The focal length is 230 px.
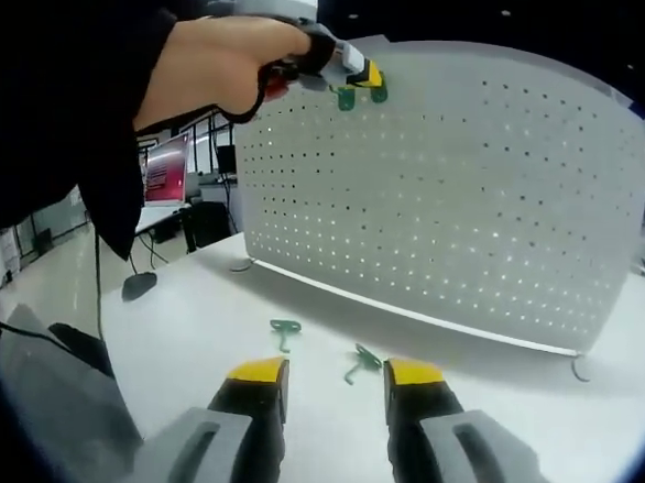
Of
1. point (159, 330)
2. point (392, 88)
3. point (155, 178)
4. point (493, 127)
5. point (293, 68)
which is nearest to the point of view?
point (293, 68)

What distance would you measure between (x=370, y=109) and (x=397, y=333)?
0.306m

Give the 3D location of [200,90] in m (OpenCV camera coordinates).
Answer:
(-0.068, -0.084, 0.096)

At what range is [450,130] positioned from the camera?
21.6 centimetres

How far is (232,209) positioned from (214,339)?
2.368 m

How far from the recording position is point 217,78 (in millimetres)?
97

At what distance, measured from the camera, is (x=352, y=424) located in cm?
17.5

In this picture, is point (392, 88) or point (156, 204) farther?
point (156, 204)

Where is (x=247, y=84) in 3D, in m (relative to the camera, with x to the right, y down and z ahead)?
(-0.047, -0.098, 0.115)

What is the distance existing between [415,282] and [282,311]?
208 mm

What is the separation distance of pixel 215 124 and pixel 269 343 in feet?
18.307

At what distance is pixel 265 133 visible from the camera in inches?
14.94

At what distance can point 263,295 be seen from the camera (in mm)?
398

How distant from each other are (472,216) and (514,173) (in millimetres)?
76

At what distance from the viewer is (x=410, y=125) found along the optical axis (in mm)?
242

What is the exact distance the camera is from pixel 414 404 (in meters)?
0.063

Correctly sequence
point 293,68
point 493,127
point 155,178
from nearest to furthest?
point 293,68
point 493,127
point 155,178

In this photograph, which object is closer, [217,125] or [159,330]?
[159,330]

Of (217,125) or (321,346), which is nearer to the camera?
(321,346)

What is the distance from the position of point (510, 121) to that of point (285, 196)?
0.357 meters

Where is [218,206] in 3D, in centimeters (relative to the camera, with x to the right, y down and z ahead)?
(-118.9, -40.9, 245.5)

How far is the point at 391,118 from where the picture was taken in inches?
9.92

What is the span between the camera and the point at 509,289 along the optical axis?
223 millimetres
